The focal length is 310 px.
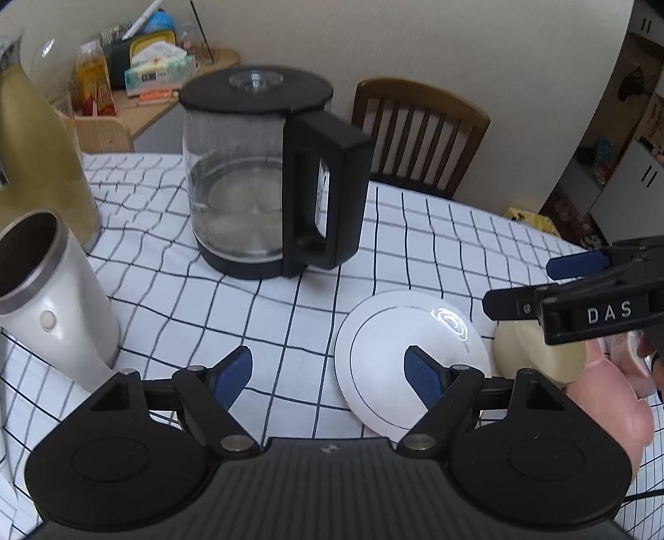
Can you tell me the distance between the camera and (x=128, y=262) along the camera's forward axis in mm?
293

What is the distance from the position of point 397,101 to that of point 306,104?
0.828 meters

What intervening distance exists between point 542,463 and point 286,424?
21.3cm

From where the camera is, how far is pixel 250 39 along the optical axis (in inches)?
29.45

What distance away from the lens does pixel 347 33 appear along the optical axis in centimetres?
72.4

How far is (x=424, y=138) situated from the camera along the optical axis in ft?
3.174

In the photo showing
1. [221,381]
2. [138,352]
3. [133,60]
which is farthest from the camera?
[133,60]

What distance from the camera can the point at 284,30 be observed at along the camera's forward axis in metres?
0.726

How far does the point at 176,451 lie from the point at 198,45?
3.403 feet

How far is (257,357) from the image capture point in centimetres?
25.8

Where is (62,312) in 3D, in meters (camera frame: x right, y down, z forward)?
(-0.164, 0.022, 0.138)

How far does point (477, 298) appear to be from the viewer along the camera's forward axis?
1.100 feet

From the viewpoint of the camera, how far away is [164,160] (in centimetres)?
41.7

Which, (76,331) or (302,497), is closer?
(302,497)

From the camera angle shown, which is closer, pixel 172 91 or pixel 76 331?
pixel 76 331

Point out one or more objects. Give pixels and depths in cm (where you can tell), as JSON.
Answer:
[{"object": "white plate", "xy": [399, 353]}, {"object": "pink bowl", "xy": [610, 395]}, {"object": "checked tablecloth", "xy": [291, 299], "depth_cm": 30.0}, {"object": "white steel-rimmed cup", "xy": [50, 299]}, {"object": "glass kettle", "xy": [266, 175]}, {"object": "cream bowl", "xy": [535, 353]}]

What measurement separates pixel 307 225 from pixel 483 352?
220mm

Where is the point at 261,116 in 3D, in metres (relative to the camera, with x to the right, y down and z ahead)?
(-0.045, -0.106, 0.183)
